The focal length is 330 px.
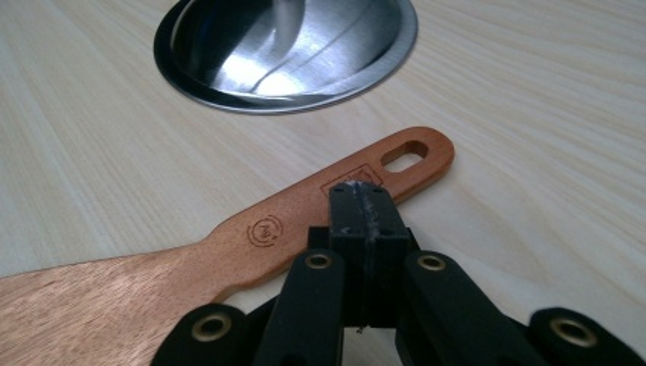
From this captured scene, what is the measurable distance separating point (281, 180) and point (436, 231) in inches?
2.41

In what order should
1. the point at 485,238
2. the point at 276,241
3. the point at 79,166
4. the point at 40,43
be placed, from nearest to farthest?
the point at 276,241, the point at 485,238, the point at 79,166, the point at 40,43

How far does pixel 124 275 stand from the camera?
113mm

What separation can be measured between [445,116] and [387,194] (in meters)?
0.074

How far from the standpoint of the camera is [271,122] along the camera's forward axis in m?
0.150

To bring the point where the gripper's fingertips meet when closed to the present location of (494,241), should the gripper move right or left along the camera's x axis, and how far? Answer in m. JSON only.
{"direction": "right", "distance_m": 0.050}

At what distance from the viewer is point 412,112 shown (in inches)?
5.81

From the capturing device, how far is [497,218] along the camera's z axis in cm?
11.8

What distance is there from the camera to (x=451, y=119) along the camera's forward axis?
0.144 m

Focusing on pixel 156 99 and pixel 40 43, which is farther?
pixel 40 43

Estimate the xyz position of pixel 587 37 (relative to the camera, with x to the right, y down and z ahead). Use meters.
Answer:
(0.136, -0.075, 0.169)

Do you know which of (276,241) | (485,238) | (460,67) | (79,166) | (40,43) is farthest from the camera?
(40,43)

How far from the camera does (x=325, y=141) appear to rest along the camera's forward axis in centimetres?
14.2

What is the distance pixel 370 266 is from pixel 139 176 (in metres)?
0.110

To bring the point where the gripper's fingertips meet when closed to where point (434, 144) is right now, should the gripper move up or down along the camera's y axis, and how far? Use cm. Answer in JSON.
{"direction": "up", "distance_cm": 2.2}

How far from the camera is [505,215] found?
0.118 meters

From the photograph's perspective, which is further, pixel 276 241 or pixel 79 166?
pixel 79 166

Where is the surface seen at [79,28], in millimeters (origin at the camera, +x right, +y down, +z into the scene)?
(-148, -94, 201)

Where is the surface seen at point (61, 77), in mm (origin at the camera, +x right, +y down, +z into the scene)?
(-139, -56, 175)

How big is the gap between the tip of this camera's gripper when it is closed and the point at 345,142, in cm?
3.7

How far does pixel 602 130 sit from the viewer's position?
5.35 inches

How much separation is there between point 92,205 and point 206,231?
5.0 cm

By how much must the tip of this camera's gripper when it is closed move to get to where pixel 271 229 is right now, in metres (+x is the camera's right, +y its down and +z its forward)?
(-0.024, 0.007, -0.015)

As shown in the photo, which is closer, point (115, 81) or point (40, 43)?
point (115, 81)

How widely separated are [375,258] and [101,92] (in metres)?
0.168

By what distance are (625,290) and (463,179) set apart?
58 millimetres

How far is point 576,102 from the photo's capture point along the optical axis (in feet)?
0.476
